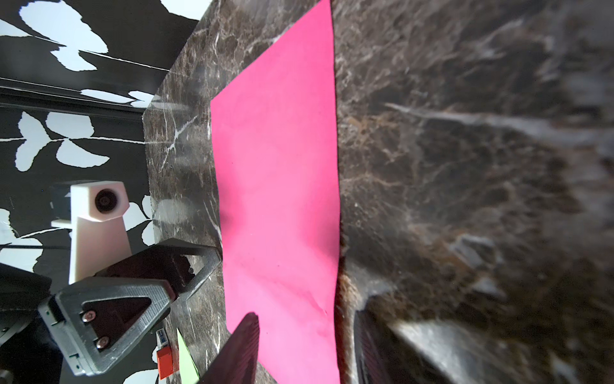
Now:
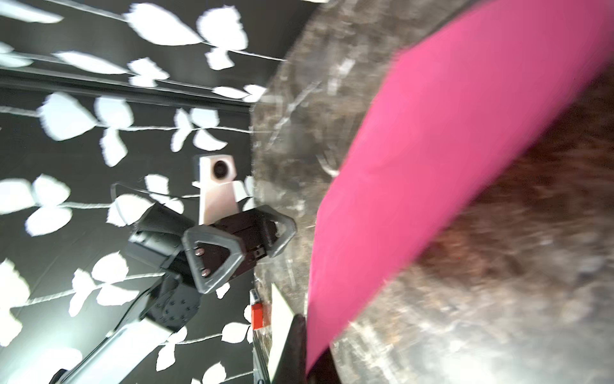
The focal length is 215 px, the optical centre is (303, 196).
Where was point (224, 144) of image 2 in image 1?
[106, 159]
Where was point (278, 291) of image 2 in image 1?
[183, 339]
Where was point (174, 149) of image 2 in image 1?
[19, 167]
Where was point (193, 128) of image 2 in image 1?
[52, 138]
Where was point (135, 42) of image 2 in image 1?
out of view
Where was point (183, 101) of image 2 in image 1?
[32, 102]
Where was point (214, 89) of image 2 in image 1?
[81, 91]
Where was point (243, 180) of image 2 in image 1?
[138, 202]
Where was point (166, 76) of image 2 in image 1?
out of view
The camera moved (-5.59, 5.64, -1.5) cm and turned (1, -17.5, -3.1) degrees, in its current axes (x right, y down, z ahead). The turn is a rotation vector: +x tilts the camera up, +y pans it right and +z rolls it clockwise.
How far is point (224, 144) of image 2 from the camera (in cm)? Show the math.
Match in image 1: (106, 159)
Lens distortion: small
With the camera's turn undone = (106, 159) rotated by (-1, 17.5, 3.1) degrees = (205, 162)
Shift in x = 205 - 224 = -19 px
Pixels from centre = 205 - 303 = -98 px
Depth = (focal length × move right - pixels from centre × move ahead) / shift = (215 × (-5.59) - (-98) × (-1.5)) / (-19) = (-1201.85 - 147) / (-19) = -1348.85 / (-19) = 71.0 cm
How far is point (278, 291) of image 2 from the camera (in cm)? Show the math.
Match in image 1: (183, 339)
Lens distortion: small, but non-square pixels can throw off triangulation
Estimated depth ≈ 47.8 cm
